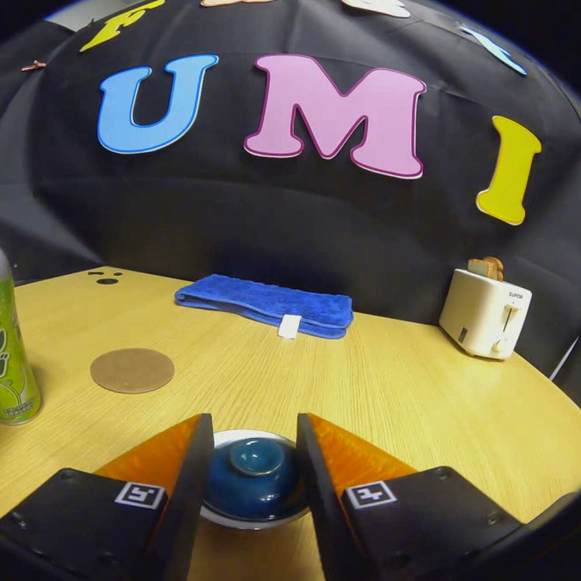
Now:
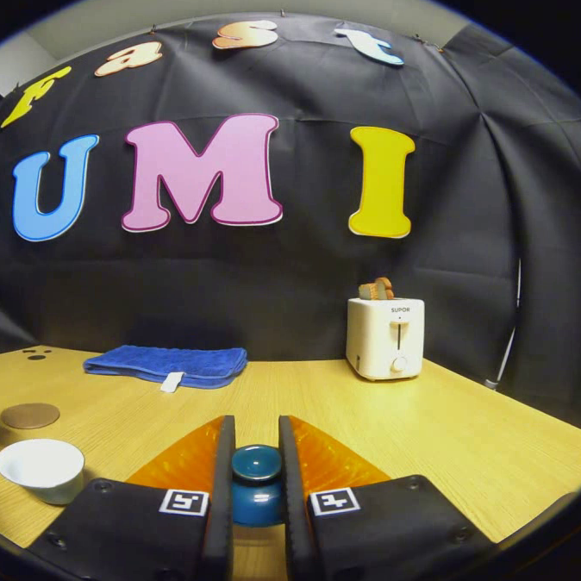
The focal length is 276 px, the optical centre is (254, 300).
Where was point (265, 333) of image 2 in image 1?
[371, 284]
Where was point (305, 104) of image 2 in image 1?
[449, 79]
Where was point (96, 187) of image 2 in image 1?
[211, 106]
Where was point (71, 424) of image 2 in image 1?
[195, 375]
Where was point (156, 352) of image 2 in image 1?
[254, 286]
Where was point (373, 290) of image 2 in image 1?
[490, 268]
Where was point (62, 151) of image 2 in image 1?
[169, 67]
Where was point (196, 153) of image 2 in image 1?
[340, 93]
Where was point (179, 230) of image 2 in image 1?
[310, 164]
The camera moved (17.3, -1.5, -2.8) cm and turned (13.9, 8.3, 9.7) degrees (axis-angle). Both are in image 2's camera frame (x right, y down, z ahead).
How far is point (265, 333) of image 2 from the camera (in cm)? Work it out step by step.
In image 1: (371, 284)
Lens distortion: too large to triangulate
Depth by eye: about 69.1 cm
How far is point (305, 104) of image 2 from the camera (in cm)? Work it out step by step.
In image 1: (449, 79)
Lens distortion: too large to triangulate
Depth by eye: about 51.2 cm
